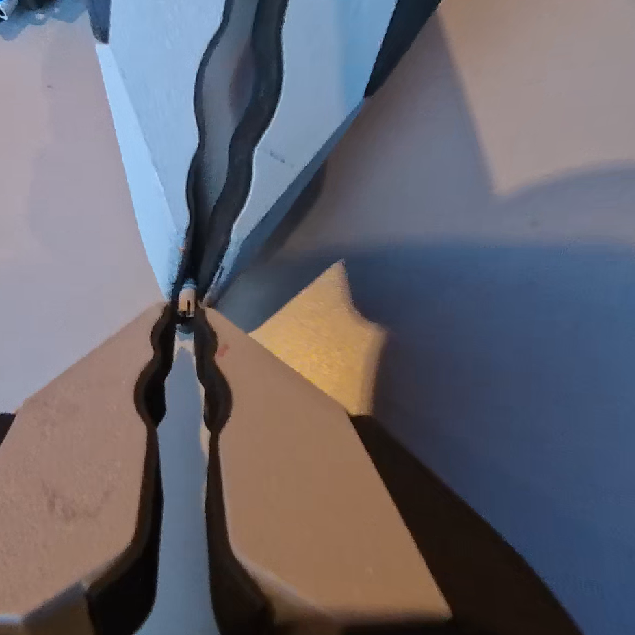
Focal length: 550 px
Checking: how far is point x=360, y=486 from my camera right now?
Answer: 0.084 metres
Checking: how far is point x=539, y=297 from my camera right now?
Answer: 0.175 metres
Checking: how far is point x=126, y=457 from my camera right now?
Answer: 0.080 metres
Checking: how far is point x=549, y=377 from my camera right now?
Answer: 0.167 metres
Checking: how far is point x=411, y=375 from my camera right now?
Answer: 0.166 metres
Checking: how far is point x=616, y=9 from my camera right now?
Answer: 0.209 metres
